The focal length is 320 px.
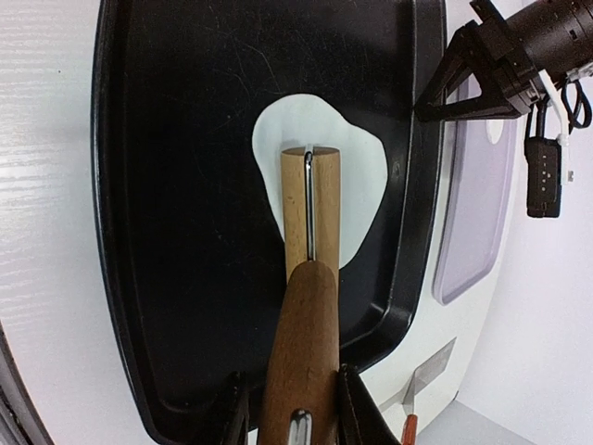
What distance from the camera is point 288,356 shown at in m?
0.093

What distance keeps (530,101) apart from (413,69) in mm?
98

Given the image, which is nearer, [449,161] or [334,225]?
[334,225]

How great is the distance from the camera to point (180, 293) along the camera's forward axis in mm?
154

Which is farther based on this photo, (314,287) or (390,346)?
(390,346)

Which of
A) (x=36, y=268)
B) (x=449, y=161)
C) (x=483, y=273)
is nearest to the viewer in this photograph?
(x=36, y=268)

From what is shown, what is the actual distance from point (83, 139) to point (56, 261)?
0.055 metres

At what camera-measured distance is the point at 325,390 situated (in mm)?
81

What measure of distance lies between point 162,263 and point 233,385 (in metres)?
0.088

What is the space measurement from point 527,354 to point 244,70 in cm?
73.0

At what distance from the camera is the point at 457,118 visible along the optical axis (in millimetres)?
209

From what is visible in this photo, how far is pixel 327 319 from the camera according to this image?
0.374 ft

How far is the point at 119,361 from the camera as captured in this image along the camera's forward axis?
0.141m

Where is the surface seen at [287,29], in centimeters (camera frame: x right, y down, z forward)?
(-0.1, -10.6, 15.3)

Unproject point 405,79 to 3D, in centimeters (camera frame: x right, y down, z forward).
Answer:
(9.0, -11.2, 22.0)

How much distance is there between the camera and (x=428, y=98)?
21.6 centimetres

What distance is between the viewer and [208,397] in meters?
0.181

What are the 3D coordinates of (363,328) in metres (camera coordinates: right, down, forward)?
(0.065, 0.092, 0.264)

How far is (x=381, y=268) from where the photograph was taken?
0.845 feet

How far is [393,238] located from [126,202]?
204mm

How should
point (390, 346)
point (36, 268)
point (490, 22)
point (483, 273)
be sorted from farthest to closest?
point (483, 273) → point (390, 346) → point (490, 22) → point (36, 268)

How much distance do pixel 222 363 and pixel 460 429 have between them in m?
0.701

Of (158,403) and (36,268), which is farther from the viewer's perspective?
(158,403)
